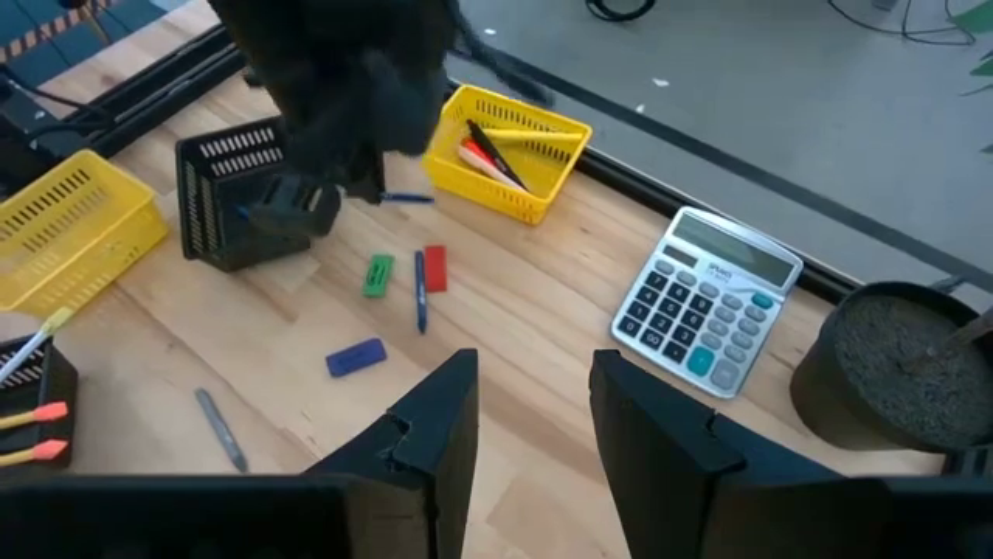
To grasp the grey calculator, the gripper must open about 118 millimeters.
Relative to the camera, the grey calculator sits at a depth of 446 millimeters.
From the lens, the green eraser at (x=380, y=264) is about 491 millimeters away.
